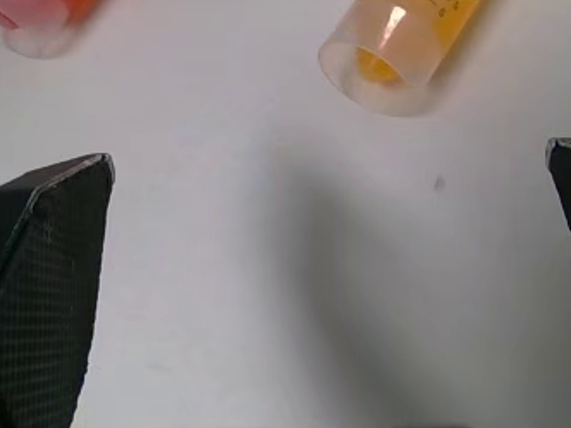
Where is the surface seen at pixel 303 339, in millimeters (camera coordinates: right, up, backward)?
(4, -27, -151)

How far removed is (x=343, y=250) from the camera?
0.522 feet

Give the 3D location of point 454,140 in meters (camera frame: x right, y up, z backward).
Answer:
(0.041, 0.018, -0.163)

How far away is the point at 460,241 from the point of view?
0.507ft

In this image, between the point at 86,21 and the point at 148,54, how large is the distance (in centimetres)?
2.5

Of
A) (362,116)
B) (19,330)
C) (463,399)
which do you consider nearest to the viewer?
(19,330)

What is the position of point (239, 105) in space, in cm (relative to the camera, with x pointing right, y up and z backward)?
(-1.2, 2.9, -18.0)

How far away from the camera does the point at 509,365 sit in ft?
0.460

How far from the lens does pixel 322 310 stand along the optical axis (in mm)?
153

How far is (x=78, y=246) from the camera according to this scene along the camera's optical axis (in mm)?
86

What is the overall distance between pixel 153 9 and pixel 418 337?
122 mm

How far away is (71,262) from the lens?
8.3 cm

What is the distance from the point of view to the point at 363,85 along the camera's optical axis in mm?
171

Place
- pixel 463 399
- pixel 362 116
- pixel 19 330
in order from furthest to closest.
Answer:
pixel 362 116
pixel 463 399
pixel 19 330

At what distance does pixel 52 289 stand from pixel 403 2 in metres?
0.111

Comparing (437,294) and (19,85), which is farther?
(19,85)

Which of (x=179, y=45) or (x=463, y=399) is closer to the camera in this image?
(x=463, y=399)

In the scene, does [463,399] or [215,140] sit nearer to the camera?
[463,399]

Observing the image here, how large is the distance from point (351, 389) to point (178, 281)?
0.154 ft

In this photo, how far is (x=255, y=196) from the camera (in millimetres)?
168

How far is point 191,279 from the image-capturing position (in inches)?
6.32

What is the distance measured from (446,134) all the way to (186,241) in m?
0.068
